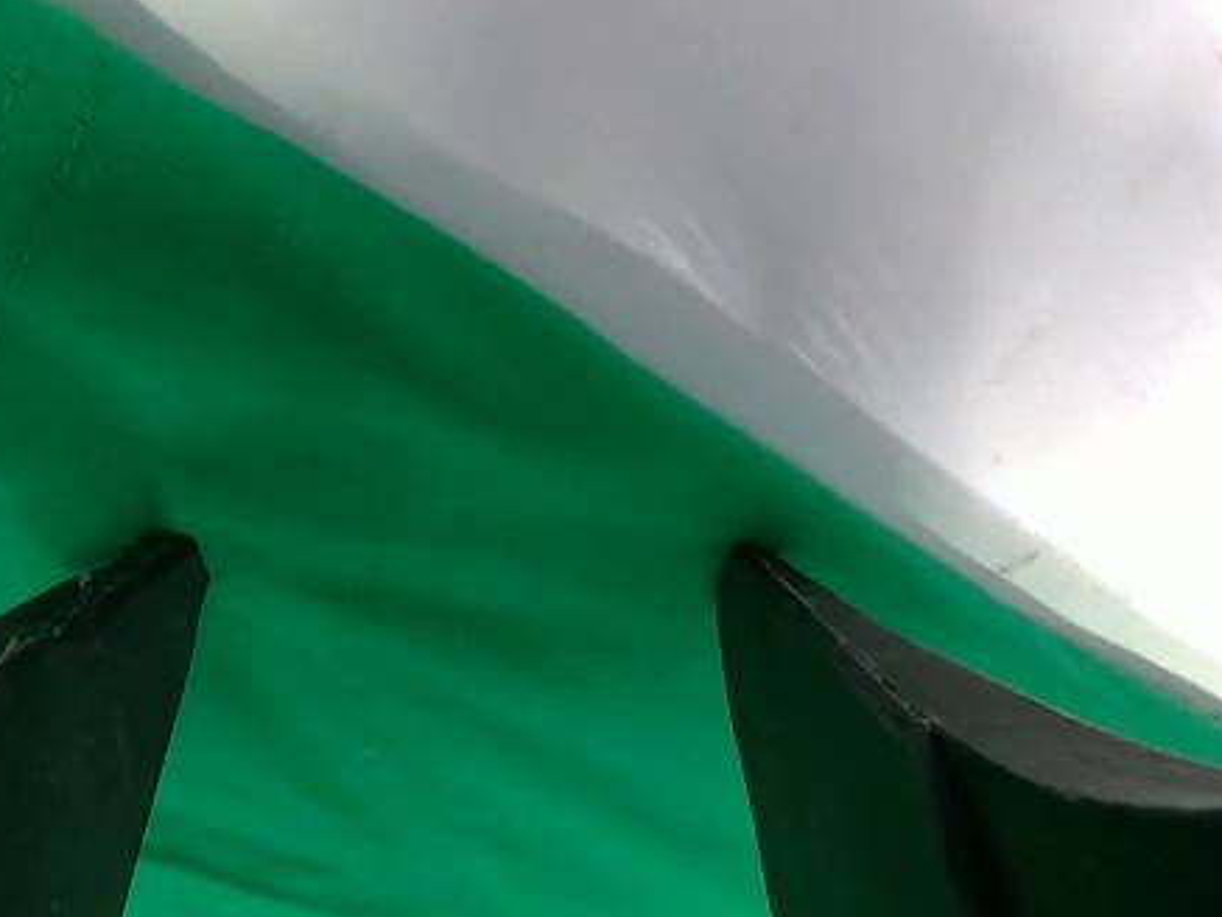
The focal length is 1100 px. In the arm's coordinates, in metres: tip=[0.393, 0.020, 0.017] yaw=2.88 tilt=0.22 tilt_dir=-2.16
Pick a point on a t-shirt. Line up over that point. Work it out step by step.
T-shirt: at (443, 675)
Spot straight below the gripper: (453, 558)
Gap right in the image ≈ -0.002 m
Gap up in the image ≈ -0.022 m
Image right, in the arm's axes = (cos(yaw), sin(yaw)) = (cos(2.88), sin(2.88)) = (-0.966, 0.259)
Image up, in the arm's axes = (-sin(yaw), cos(yaw)) = (-0.259, -0.966)
Move = gap right · image right + gap up · image up = -0.002 · (-0.966, 0.259) + (-0.022) · (-0.259, -0.966) = (0.008, 0.021) m
Target = tip + move = (0.393, 0.020) + (0.008, 0.021) = (0.401, 0.041) m
Distance to move = √(0.008² + 0.021²) = 0.022 m
Lined up before the move (within 0.02 m)? 0.022 ≥ 0.02, so no
